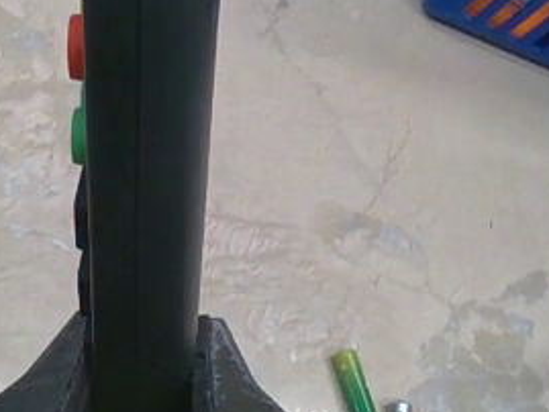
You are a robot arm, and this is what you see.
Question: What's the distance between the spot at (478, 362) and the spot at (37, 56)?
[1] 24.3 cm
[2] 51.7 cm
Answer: 1

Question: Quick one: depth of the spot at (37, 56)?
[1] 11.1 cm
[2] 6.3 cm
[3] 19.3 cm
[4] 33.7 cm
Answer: 4

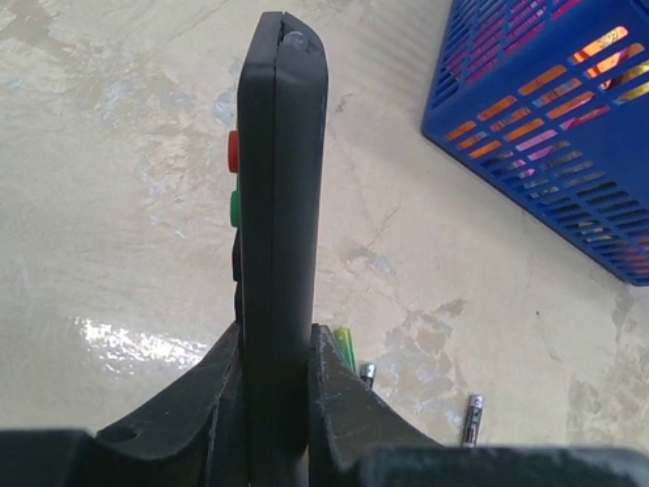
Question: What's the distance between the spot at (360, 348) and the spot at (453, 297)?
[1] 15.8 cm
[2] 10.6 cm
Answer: 2

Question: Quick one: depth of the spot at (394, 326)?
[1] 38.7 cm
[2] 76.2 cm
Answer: 1

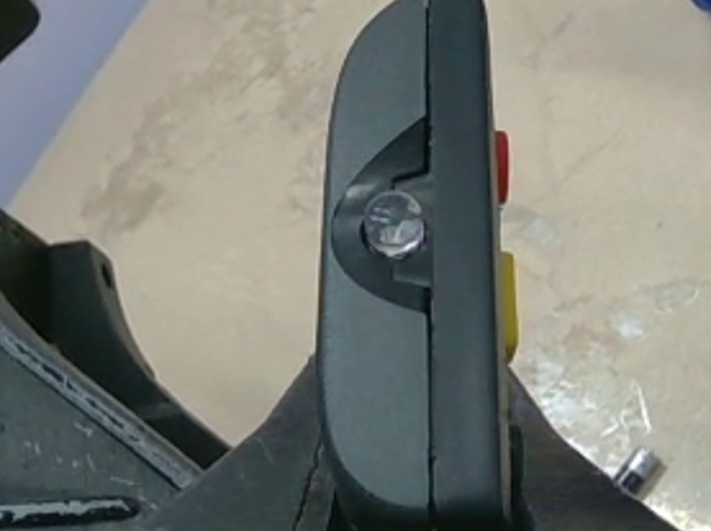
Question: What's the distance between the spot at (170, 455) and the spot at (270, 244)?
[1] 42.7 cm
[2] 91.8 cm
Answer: 1

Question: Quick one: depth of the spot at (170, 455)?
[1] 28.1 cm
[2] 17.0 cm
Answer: 2

